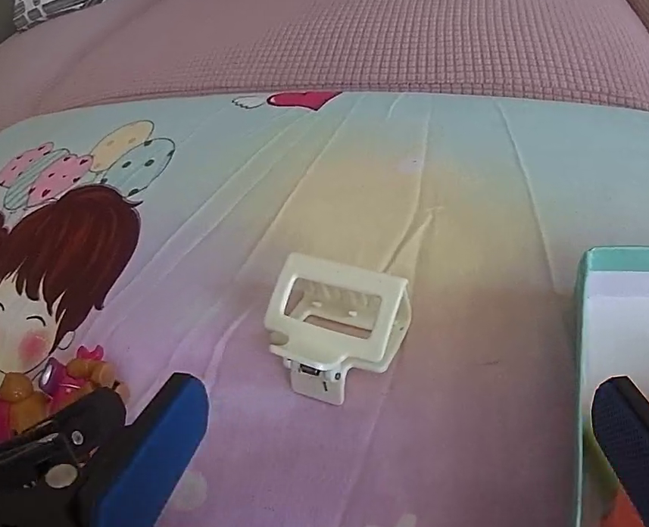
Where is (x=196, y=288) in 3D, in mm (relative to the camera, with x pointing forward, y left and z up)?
(226, 64, -12)

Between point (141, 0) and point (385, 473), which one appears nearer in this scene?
point (385, 473)

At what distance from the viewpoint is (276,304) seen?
18.1 centimetres

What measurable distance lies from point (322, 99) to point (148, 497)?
282 millimetres

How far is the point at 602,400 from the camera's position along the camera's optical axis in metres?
0.094

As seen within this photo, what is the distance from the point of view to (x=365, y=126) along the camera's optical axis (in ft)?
0.901

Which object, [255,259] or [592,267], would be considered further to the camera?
[255,259]

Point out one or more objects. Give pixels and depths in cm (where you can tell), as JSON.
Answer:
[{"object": "clip", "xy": [338, 321]}, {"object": "toy", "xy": [47, 381], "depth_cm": 18.4}, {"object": "tray", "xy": [581, 389]}]

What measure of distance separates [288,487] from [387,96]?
247 millimetres

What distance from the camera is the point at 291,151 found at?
10.75 inches

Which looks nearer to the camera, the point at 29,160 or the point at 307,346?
the point at 307,346

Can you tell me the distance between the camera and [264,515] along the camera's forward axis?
15.6 centimetres

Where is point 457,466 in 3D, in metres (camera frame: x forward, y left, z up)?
(0.149, -0.045, -0.073)

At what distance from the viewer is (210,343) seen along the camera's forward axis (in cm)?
20.5

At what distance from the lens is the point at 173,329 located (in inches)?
8.42

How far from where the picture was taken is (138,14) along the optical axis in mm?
680

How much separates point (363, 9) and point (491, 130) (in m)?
0.235

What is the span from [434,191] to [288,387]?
4.68 inches
